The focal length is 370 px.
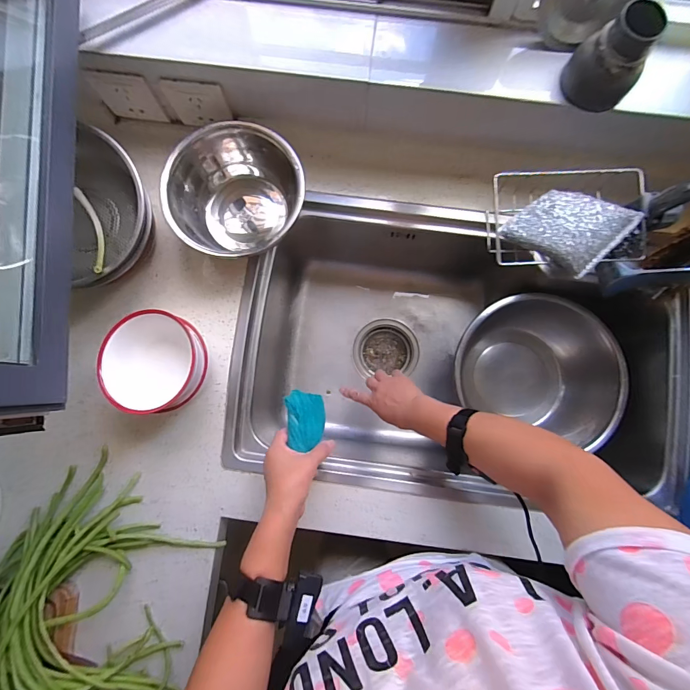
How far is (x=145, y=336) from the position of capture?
1.695 ft

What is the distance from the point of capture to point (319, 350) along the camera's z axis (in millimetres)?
784

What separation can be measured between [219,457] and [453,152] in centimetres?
59.2

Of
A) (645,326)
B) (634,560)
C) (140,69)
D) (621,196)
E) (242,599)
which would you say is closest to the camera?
(634,560)

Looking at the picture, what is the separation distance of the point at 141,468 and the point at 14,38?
543mm

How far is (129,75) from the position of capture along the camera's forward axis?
0.514 m

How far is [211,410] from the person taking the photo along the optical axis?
55.7 cm

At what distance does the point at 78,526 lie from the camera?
51.5cm

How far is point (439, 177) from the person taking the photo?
0.593 m

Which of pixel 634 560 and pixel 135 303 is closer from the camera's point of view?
pixel 634 560

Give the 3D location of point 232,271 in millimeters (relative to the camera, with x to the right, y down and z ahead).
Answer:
(-181, -119, 590)

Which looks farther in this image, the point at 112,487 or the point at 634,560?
the point at 112,487

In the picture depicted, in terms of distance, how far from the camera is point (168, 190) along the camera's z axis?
51.6cm

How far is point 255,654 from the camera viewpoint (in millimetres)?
354

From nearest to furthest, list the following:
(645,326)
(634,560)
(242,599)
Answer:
(634,560) < (242,599) < (645,326)

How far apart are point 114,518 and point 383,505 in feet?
1.276

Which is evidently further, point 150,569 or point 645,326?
point 645,326

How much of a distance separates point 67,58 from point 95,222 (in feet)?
0.654

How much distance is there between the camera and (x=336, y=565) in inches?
25.69

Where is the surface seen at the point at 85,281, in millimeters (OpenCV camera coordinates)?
(-331, -81, 469)

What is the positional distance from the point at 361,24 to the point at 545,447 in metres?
0.565

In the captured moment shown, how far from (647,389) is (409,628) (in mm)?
564

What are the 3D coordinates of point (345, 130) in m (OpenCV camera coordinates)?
(0.001, -0.326, 0.558)
